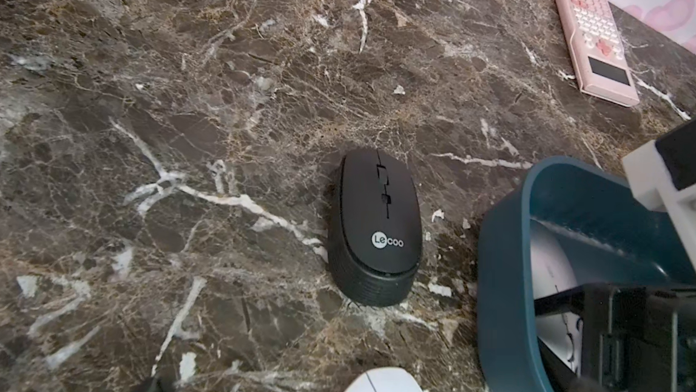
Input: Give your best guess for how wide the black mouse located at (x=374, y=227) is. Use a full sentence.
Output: The breadth of the black mouse located at (x=374, y=227) is about 0.056 metres.
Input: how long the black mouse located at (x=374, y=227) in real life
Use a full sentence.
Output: The physical length of the black mouse located at (x=374, y=227) comes to roughly 0.092 metres.
